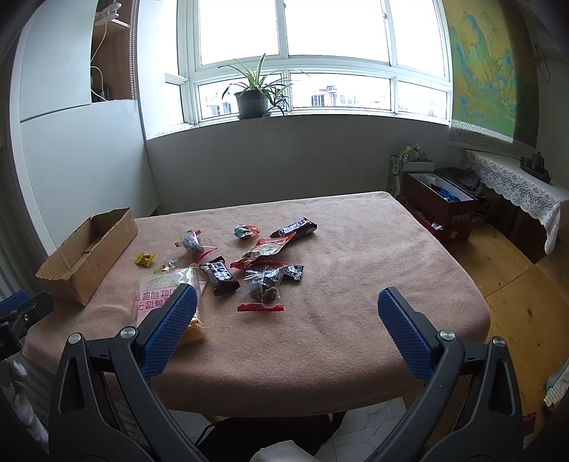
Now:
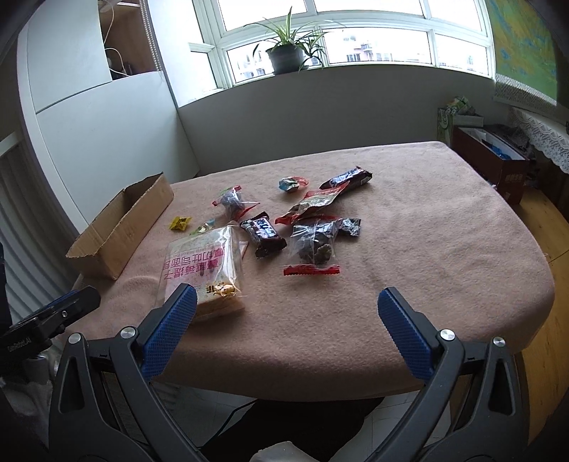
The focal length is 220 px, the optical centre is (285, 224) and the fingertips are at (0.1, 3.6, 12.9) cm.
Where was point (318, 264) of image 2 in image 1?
[265, 303]
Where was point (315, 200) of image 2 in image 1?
[265, 248]
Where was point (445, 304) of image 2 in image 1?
[375, 334]
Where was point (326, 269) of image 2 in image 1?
[272, 307]
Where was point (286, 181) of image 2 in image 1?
[240, 229]
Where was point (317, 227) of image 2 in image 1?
[265, 272]
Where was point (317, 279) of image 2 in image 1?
[265, 315]
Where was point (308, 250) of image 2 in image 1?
[258, 292]
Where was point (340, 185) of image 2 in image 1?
[288, 235]
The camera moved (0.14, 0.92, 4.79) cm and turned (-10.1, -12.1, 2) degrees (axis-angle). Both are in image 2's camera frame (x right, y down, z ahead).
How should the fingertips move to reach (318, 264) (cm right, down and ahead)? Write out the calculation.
Same point in image 1: (265, 303)
Lens distortion: small
Corrected for the turn = (265, 303) rotated by (10.1, 12.1, -2) degrees = (314, 261)
Shift in x = 314 - 318 = -4 px, too small to triangulate
Depth ≈ 20.8 cm
Right of the camera = (x - centre x) × depth / focal length = (318 - 285) × 20.8 / 220 = 3.1 cm
Down from the camera = (y - centre y) × depth / focal length = (264 - 224) × 20.8 / 220 = 3.8 cm
Offset = (right, down, depth) - fingertips = (3.1, 3.8, 20.8) - (0.1, 3.6, 12.9) = (3.0, 0.2, 7.9) cm
Between the fingers? no
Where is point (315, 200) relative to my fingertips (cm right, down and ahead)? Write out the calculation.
Same point in image 1: (265, 248)
Lens distortion: small
Corrected for the turn = (265, 248) rotated by (10.1, 12.1, -2) degrees = (312, 209)
Shift in y = 209 - 200 = 9 px, too small to triangulate
Depth ≈ 27.5 cm
Right of the camera = (x - centre x) × depth / focal length = (315 - 285) × 27.5 / 220 = 3.8 cm
Down from the camera = (y - centre y) × depth / focal length = (200 - 224) × 27.5 / 220 = -3.0 cm
Offset = (right, down, depth) - fingertips = (3.8, -3.0, 27.5) - (0.1, 3.6, 12.9) = (3.7, -6.6, 14.6) cm
Between the fingers? no
